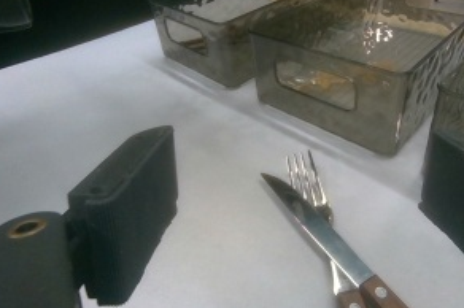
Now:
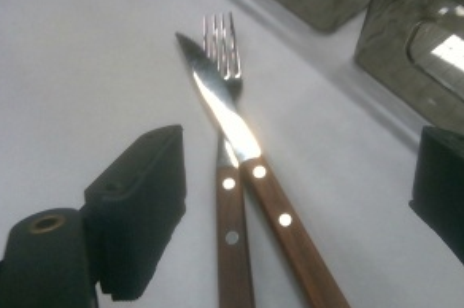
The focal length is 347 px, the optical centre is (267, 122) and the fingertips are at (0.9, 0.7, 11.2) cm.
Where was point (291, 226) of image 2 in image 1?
out of view
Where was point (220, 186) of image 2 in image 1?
out of view
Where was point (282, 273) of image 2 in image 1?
out of view
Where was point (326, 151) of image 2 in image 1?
[432, 263]
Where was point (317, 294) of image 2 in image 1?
out of view
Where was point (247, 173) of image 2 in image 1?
[368, 295]
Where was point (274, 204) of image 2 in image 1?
out of view
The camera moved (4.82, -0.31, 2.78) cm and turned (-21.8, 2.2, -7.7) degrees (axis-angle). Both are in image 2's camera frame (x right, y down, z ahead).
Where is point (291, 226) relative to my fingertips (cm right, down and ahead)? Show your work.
In image 1: out of view, so can't triangulate
Depth ≈ 16.1 cm
Right of the camera = (x − centre x) × depth ÷ focal length = (291 − 267) × 16.1 ÷ 347 = 1.1 cm
Down from the camera = (y − centre y) × depth ÷ focal length = (226 − 122) × 16.1 ÷ 347 = 4.8 cm
From the fingertips = (right, down, depth) − fingertips = (1.1, 4.8, 16.1) − (0.9, 0.7, 11.2) = (0.2, 4.1, 4.9) cm
If I closed now, would that point be between the fingertips? no
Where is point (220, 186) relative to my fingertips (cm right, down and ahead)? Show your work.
In image 1: out of view, so can't triangulate
Depth ≈ 17.2 cm
Right of the camera = (x − centre x) × depth ÷ focal length = (220 − 267) × 17.2 ÷ 347 = -2.3 cm
Down from the camera = (y − centre y) × depth ÷ focal length = (186 − 122) × 17.2 ÷ 347 = 3.2 cm
From the fingertips = (right, down, depth) − fingertips = (-2.3, 3.2, 17.2) − (0.9, 0.7, 11.2) = (-3.2, 2.5, 6.0) cm
If I closed now, would that point be between the fingertips? no
